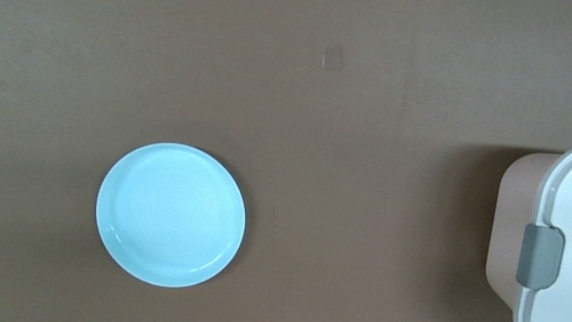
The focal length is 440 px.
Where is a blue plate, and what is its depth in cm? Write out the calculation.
Pixel: (169, 203)
Endpoints: (118, 162), (223, 267)
Span in pixels = √((223 − 118)² + (267 − 162)²) = 148 px
Real span ≈ 18.5 cm
Distance = focal length × real span / span in pixels = 440 × 18.5 / 148 = 55.0 cm
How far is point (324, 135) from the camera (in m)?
0.558
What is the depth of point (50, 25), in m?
0.522
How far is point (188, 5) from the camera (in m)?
0.521
